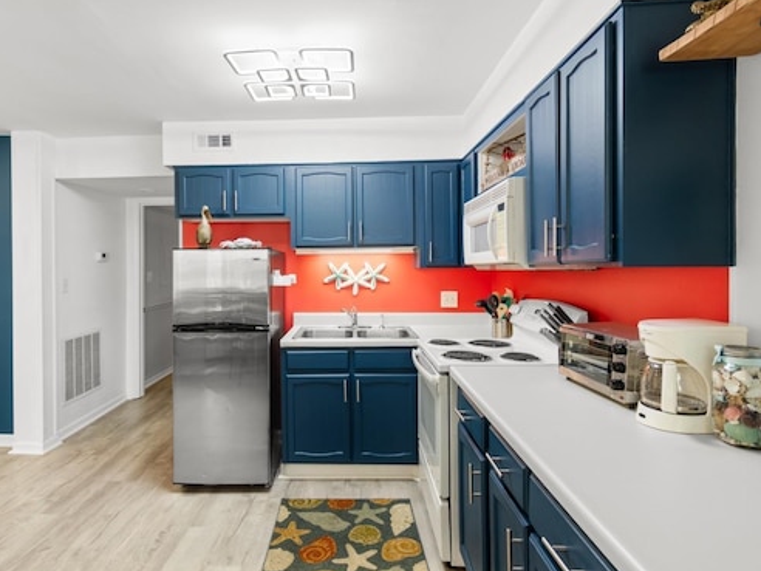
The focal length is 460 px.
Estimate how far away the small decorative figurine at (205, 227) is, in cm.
317.6
